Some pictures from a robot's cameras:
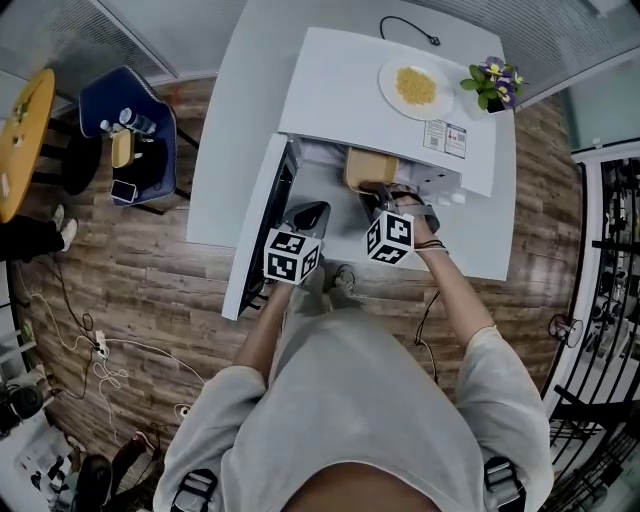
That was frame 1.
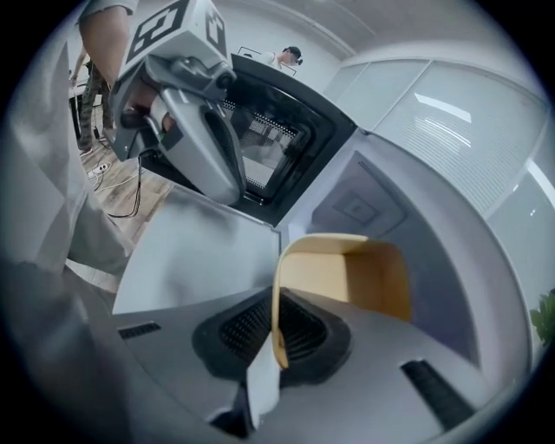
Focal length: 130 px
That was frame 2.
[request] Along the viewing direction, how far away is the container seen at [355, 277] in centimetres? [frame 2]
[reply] 14.2 centimeters
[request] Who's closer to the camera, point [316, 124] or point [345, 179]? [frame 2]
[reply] point [316, 124]
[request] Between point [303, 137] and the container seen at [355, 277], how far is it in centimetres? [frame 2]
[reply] 19.9 centimeters
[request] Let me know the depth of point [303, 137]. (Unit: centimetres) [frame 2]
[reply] 16.4 centimeters
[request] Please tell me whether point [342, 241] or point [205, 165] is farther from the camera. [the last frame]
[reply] point [342, 241]
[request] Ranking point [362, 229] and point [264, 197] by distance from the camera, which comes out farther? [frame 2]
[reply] point [362, 229]
